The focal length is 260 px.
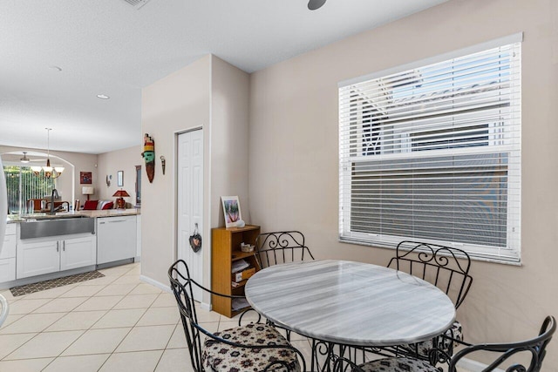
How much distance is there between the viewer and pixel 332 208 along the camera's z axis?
2533 mm

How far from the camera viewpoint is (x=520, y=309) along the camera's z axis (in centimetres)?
171

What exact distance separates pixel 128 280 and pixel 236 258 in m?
2.03

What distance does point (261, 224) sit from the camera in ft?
10.2

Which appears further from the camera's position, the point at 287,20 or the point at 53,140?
the point at 53,140

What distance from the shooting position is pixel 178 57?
289 cm

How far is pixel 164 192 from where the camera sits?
11.0 feet

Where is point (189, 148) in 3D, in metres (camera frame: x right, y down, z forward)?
(-1.05, -0.44, 3.11)

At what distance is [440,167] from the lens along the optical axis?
2.03 m

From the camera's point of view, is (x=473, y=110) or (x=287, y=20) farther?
(x=287, y=20)

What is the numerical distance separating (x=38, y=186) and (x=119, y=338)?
9172 millimetres

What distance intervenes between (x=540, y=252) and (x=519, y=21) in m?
1.51

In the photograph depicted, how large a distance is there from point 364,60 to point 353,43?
226 millimetres

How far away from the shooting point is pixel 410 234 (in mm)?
2166

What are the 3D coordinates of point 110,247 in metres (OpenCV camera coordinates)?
(-2.80, 1.03, 4.38)

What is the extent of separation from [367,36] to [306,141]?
109cm

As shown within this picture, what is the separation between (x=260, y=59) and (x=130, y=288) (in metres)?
3.26

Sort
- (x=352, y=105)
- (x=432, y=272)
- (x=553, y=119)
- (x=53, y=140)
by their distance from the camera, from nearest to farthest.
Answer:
(x=553, y=119) < (x=432, y=272) < (x=352, y=105) < (x=53, y=140)

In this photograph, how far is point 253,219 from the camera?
318 cm

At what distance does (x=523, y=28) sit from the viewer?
5.65 ft

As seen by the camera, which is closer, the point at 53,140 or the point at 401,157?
the point at 401,157

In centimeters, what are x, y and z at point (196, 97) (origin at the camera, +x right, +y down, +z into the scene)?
(-92, -99, 295)

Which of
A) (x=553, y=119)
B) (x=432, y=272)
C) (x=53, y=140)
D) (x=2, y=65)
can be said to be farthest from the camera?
(x=53, y=140)
